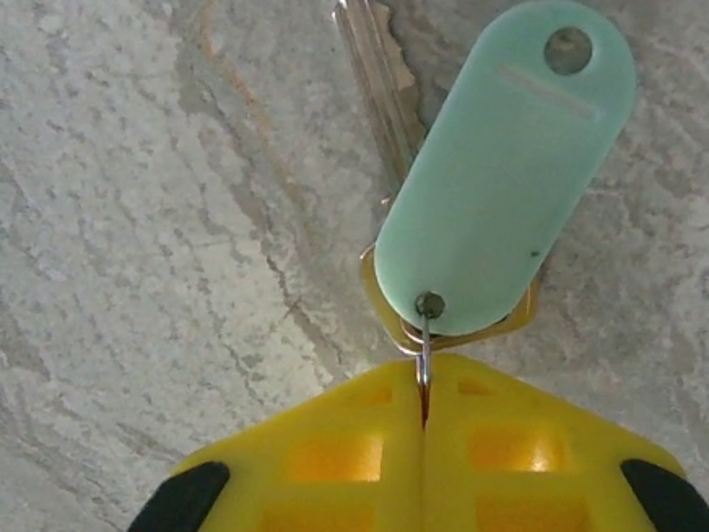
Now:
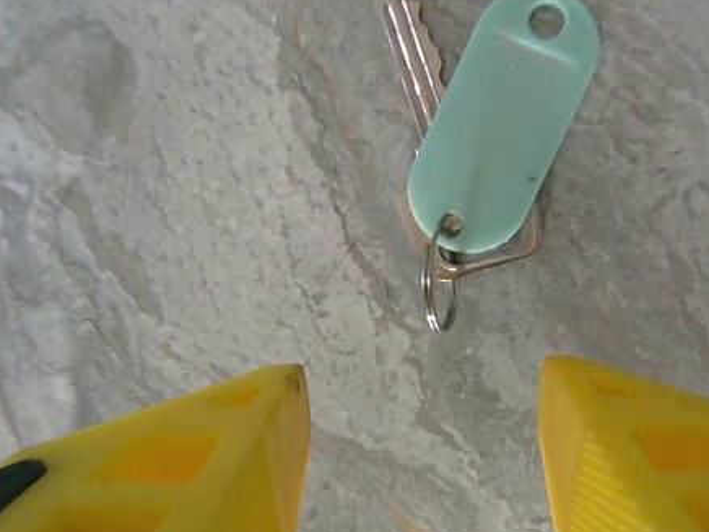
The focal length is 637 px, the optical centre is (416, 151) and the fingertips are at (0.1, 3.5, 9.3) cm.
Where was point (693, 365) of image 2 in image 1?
[680, 438]
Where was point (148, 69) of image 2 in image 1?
out of view
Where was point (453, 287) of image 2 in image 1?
[422, 358]
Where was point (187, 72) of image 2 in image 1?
[40, 73]
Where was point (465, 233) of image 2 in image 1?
[448, 315]
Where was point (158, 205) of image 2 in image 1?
[21, 246]
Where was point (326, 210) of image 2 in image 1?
[257, 265]
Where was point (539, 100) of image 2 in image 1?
[548, 158]
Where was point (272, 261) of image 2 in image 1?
[188, 318]
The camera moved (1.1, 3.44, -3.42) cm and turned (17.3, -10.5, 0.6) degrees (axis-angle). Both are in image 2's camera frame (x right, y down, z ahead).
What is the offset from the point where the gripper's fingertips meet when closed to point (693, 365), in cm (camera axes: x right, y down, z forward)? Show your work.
Same point in image 1: (680, 438)
Lens distortion: small
Corrected for the turn = (680, 438) rotated by (-17.3, 10.5, -0.6) degrees = (922, 769)
Parallax in y = 769 - 365 = 404 px
Pixels from centre = 769 - 151 = 618 px
Depth = (focal length * move down - pixels from centre * move ahead) / parallax = (637 * 3.44 - 618 * (-3.42)) / 404 = (2191.28 - (-2113.56)) / 404 = 4304.84 / 404 = 10.7 cm
Right of the camera = (x - centre x) * depth / focal length = (693 - 416) * 10.7 / 637 = 4.7 cm
Down from the camera = (y - centre y) * depth / focal length = (365 - 151) * 10.7 / 637 = 3.6 cm
From the fingertips = (right, down, depth) - fingertips = (4.7, 3.6, 10.7) - (0.1, 3.5, 9.3) = (4.6, 0.1, 1.4) cm
Between the fingers? maybe
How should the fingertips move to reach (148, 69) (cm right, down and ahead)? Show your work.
Same point in image 1: out of view, so can't triangulate
Depth ~ 13.4 cm
Right of the camera = (x - centre x) * depth / focal length = (148 - 416) * 13.4 / 637 = -5.6 cm
Down from the camera = (y - centre y) * depth / focal length = (69 - 151) * 13.4 / 637 = -1.7 cm
From the fingertips = (right, down, depth) - fingertips = (-5.6, -1.7, 13.4) - (0.1, 3.5, 9.3) = (-5.7, -5.2, 4.1) cm
Between the fingers? no
